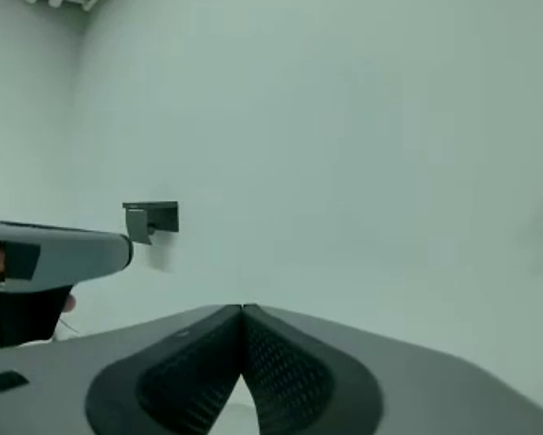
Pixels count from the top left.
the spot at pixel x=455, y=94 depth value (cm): 37.8
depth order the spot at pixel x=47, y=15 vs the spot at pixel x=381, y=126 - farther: spot at pixel x=47, y=15
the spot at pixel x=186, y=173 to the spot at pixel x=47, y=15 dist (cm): 173.0
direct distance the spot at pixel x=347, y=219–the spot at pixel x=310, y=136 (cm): 20.0
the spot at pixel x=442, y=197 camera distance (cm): 41.3
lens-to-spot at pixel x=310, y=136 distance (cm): 52.2
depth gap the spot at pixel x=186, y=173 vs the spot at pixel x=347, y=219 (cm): 20.0
